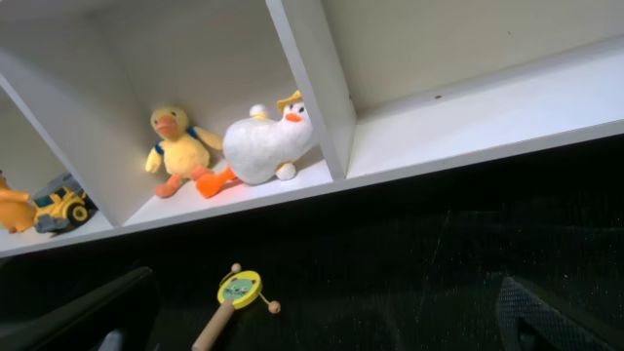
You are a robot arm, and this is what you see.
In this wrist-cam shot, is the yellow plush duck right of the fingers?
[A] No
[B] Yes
A
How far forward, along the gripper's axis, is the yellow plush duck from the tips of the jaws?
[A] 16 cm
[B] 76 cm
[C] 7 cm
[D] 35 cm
D
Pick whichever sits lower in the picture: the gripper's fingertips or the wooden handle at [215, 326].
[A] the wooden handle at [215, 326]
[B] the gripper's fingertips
A
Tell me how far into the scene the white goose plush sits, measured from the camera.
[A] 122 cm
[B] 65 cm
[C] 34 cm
C
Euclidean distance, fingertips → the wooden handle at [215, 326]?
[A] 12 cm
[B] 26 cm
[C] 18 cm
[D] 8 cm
B
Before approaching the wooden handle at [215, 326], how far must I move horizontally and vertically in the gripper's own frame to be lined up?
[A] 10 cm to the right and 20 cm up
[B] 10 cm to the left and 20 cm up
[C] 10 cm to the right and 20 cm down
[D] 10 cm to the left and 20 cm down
D
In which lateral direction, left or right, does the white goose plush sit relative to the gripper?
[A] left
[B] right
A
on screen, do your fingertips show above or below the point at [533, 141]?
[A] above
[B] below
B
